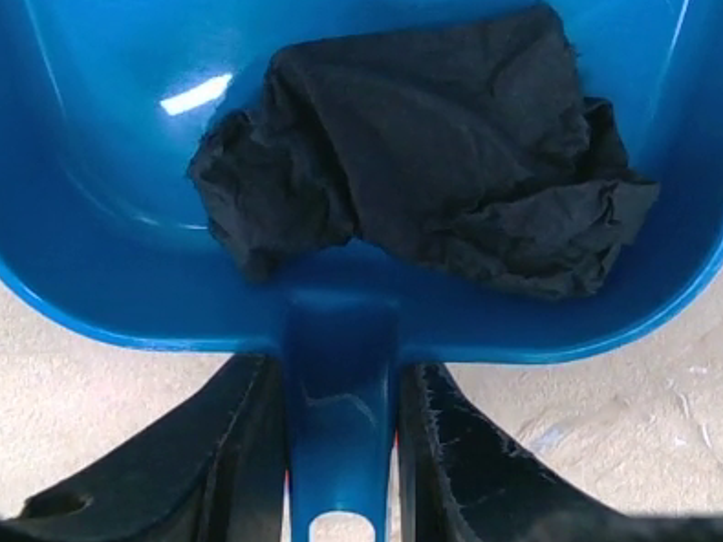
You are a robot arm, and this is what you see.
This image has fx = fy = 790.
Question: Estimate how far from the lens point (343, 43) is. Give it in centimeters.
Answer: roughly 12.3 cm

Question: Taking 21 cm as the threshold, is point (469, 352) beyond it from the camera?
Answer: no

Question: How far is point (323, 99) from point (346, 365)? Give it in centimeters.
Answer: roughly 4.5 cm

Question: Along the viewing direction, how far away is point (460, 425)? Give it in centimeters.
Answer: roughly 9.7 cm

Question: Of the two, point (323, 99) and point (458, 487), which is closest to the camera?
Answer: point (458, 487)

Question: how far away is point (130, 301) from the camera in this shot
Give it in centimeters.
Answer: roughly 13.3 cm

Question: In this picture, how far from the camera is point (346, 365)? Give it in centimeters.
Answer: roughly 13.5 cm

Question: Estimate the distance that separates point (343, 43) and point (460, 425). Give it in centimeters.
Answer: roughly 6.2 cm

